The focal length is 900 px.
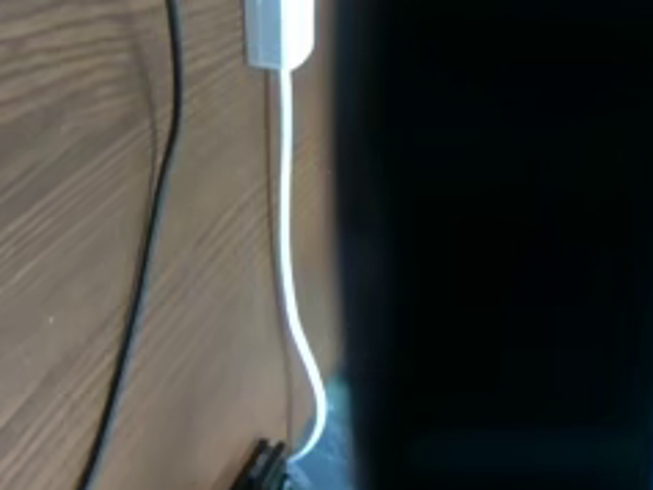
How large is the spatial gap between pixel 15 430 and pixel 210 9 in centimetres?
24.2

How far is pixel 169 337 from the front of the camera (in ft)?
1.699

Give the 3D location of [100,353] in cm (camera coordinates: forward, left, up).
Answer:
(45.0, 10.3, -5.2)

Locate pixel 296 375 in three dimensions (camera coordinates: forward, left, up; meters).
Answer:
(0.749, 0.022, -0.108)

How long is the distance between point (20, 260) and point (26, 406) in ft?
0.206

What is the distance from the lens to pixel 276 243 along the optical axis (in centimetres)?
65.7

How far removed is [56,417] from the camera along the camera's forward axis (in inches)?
16.59

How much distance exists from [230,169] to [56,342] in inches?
7.21

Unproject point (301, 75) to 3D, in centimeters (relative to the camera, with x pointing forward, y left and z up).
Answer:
(65.3, 1.4, 11.9)

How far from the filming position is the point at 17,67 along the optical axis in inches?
14.31

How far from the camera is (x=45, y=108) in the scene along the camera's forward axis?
0.381 m

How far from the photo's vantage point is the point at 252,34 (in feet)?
1.821

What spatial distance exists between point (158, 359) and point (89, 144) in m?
0.141

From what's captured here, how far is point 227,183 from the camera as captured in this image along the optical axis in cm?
56.2

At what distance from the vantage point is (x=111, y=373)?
0.461 m

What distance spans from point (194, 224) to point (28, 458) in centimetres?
16.8

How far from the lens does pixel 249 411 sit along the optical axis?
65.5 centimetres
